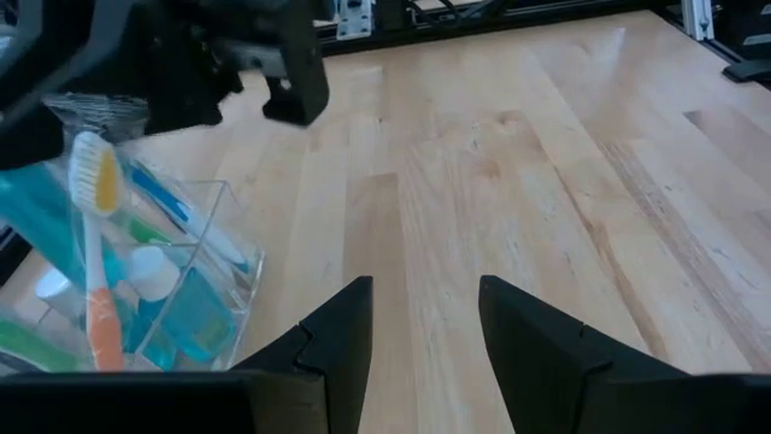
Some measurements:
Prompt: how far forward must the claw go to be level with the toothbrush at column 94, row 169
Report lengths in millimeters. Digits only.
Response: 51

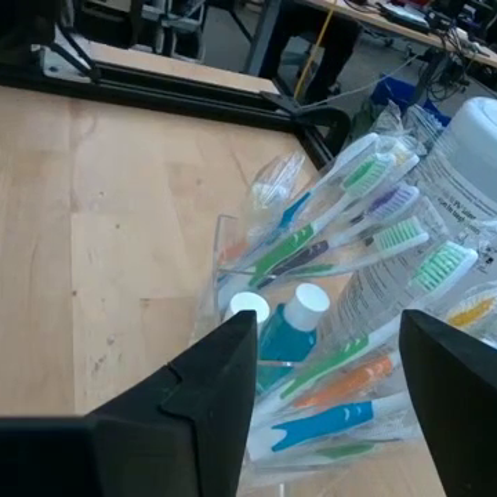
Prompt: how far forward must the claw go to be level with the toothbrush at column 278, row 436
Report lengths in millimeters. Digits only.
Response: 69

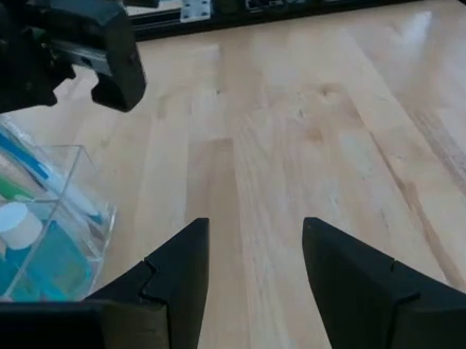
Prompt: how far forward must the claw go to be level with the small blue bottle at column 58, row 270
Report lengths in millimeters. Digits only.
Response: 99

